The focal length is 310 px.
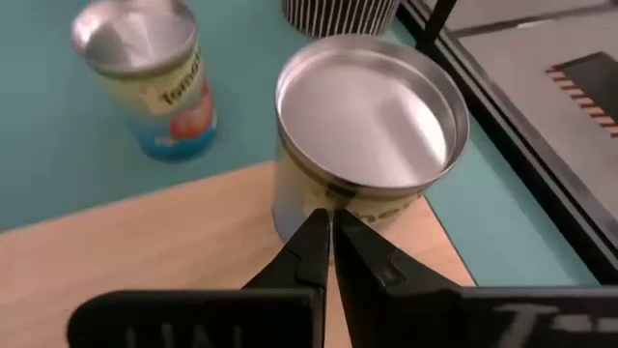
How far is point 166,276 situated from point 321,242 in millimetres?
119

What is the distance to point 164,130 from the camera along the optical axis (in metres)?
0.210

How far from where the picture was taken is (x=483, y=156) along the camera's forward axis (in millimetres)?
278

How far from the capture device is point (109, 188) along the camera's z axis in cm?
22.7

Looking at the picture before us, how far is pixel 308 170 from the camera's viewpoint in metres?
0.098

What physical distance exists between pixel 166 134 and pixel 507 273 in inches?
10.28

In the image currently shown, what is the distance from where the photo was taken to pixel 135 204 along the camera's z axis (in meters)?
0.179

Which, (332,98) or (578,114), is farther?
(578,114)

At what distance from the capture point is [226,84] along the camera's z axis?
0.935 feet

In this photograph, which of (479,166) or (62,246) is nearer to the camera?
(62,246)

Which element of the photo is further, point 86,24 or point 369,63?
point 86,24

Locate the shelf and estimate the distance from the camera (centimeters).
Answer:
(146,251), 16.7 centimeters

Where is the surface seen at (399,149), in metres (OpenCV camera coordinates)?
(0.029, -0.008, 0.100)

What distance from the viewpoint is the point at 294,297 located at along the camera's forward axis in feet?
0.120

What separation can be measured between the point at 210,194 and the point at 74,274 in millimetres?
77

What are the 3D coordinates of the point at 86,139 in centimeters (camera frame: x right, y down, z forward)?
(-17.1, -2.7, 24.2)

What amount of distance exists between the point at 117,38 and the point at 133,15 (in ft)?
0.060

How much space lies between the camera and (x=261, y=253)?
0.174m
